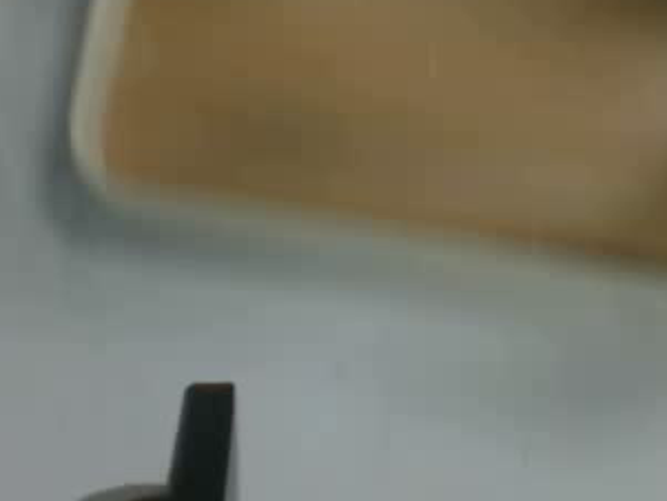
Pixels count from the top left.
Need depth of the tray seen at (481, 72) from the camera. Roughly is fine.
38 cm
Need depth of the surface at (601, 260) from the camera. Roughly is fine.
37 cm
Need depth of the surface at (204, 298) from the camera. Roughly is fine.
37 cm
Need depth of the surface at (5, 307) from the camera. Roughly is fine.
37 cm
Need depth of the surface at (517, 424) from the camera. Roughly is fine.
36 cm
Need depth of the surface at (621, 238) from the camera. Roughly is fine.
37 cm
